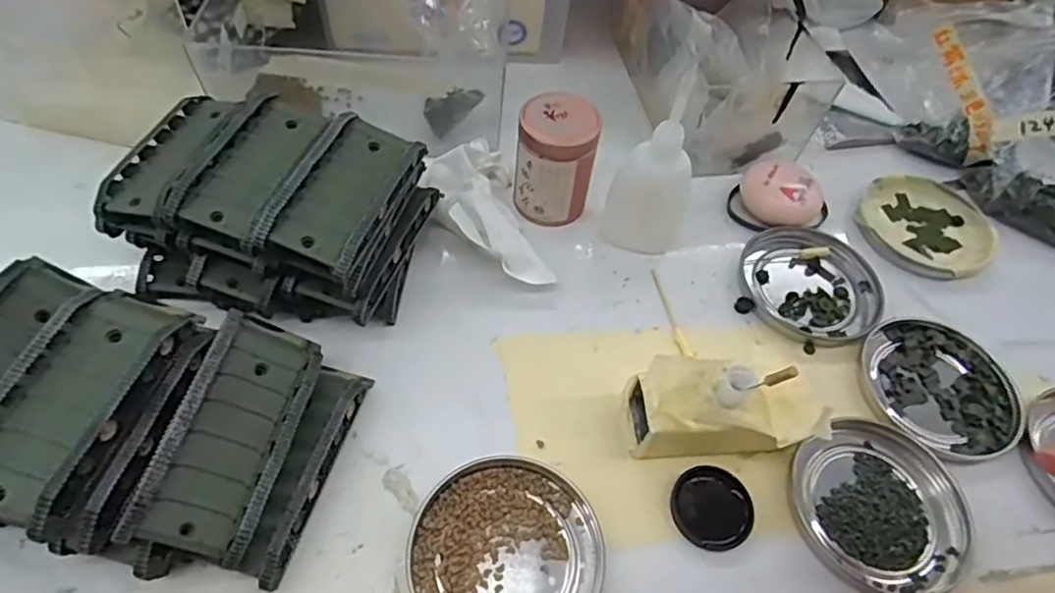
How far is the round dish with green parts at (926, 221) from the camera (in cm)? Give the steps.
Endpoints: (859, 199), (993, 257)
Real size ≈ 9.3 cm
Size in the image = √((993 − 859)² + (257 − 199)²) = 146 px
Focal length ≈ 610 px
Depth = focal length × real size ÷ size in the image = 610 × 9.3 ÷ 146 = 38.9 cm
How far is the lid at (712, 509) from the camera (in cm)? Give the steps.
Endpoints: (712, 466), (712, 551)
Real size ≈ 3.9 cm
Size in the image = 551 − 466 = 85 px
Depth = focal length × real size ÷ size in the image = 610 × 3.9 ÷ 85 = 28.0 cm
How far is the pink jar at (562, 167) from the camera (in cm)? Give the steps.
Endpoints: (563, 92), (551, 226)
Real size ≈ 7.7 cm
Size in the image = √((563 − 551)² + (226 − 92)²) = 135 px
Depth = focal length × real size ÷ size in the image = 610 × 7.7 ÷ 135 = 34.8 cm
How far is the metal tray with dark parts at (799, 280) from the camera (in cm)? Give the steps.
Endpoints: (739, 286), (883, 287)
Real size ≈ 8.3 cm
Size in the image = √((883 − 739)² + (287 − 286)²) = 144 px
Depth = focal length × real size ÷ size in the image = 610 × 8.3 ÷ 144 = 35.2 cm
